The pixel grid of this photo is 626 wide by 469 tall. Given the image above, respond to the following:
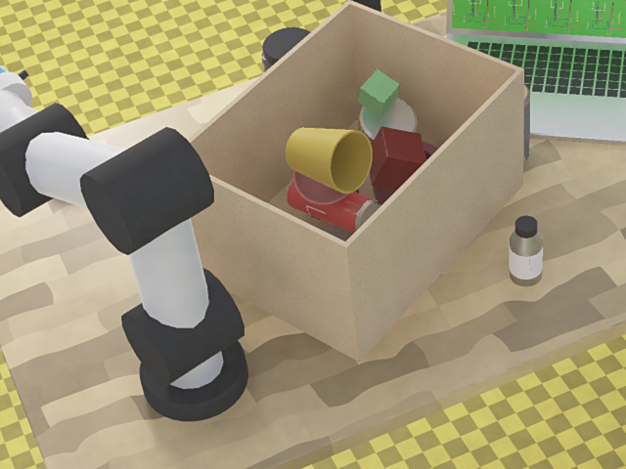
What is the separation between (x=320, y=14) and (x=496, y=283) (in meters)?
1.934

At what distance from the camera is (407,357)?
6.596ft

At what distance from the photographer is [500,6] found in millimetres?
2421

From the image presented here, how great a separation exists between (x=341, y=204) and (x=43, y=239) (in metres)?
0.466

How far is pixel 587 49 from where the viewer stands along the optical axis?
239.9 cm

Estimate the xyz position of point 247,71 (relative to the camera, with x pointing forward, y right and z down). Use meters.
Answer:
(3.762, -0.161, -0.404)

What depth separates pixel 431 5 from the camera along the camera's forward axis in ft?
12.731

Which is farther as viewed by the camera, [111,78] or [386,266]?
[111,78]

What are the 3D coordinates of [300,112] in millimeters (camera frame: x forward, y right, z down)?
(2209, -18, -178)

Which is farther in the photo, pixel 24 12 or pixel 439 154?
pixel 24 12

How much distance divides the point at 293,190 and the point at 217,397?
0.335 m

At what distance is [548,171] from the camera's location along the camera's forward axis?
2.231 metres

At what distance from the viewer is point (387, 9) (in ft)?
12.750

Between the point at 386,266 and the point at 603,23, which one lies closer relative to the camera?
the point at 386,266

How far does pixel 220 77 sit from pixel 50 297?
5.529 feet

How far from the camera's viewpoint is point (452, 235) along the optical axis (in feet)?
6.852

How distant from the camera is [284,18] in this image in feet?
12.798

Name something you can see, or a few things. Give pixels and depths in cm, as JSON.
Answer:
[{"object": "bottle", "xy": [525, 252], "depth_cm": 202.9}, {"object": "cup", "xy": [331, 156], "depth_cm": 197.3}]
